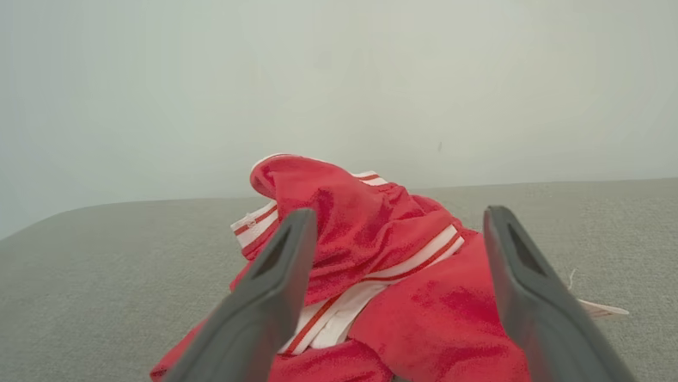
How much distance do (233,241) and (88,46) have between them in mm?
537

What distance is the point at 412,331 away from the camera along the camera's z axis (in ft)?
0.666

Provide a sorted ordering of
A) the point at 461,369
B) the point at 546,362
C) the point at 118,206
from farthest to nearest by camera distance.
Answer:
the point at 118,206 → the point at 461,369 → the point at 546,362

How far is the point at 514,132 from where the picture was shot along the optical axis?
0.556 m

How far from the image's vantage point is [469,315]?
20.1 centimetres

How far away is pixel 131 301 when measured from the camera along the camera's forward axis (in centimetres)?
36.2

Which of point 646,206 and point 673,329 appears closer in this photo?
point 673,329

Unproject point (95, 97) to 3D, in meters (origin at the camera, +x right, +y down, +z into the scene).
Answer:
(-0.407, -0.158, 0.800)

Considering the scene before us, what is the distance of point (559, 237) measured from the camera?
1.000 feet

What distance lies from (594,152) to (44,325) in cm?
61.8

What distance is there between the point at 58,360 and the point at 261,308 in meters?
0.310

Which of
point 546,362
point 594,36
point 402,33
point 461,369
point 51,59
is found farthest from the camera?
point 51,59

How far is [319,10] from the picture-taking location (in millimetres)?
596

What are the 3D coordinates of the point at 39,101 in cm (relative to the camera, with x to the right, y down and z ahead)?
(-52.9, -15.8, 85.0)

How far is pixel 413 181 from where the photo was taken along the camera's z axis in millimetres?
640

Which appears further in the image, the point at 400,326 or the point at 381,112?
the point at 381,112

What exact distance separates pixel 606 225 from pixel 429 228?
0.167 metres

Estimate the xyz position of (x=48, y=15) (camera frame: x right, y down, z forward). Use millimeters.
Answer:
(-463, -282, 768)

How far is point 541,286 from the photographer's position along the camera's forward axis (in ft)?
0.250

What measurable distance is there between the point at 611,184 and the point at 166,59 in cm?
66.1

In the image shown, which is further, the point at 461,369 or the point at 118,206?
the point at 118,206

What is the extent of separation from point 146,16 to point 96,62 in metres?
0.135

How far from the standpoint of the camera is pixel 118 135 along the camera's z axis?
0.815 metres
